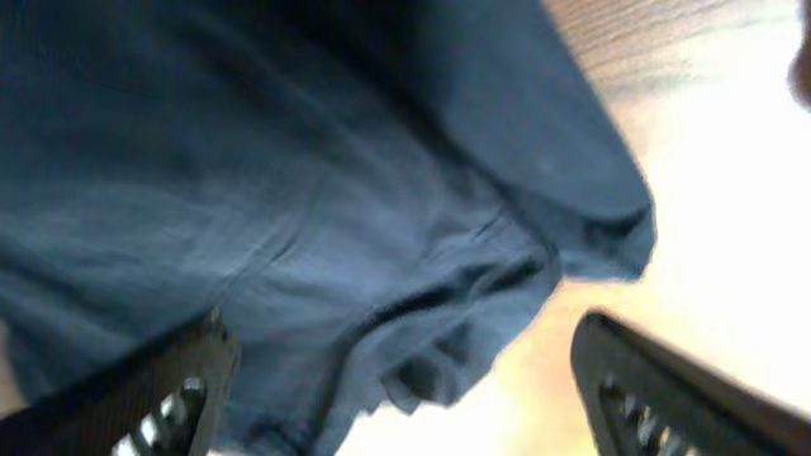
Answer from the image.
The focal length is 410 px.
camera-to-dark blue garment at (338, 166) distance: 161 mm
the dark blue garment at (338, 166) side-to-side offset from the fingertips: 25 mm left
Own-frame vertical fingertip shift toward the dark blue garment at (338, 166): up
